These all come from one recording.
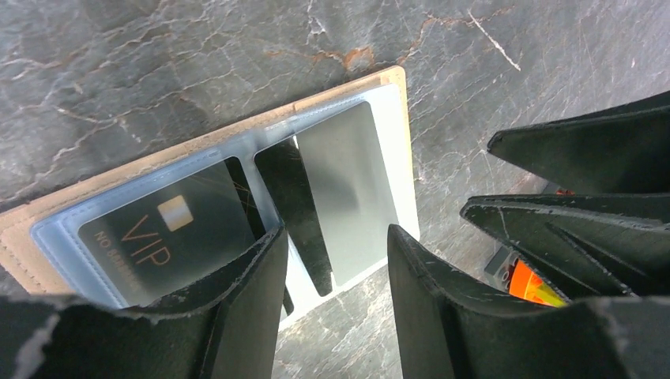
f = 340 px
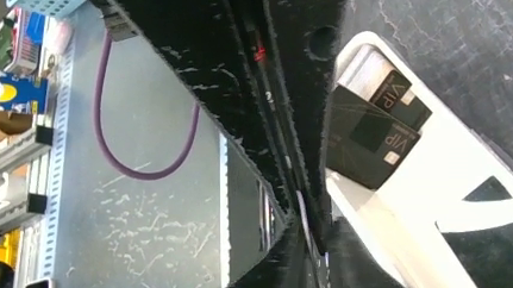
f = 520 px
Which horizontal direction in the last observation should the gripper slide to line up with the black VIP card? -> Right.
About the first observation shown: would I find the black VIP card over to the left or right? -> Left.
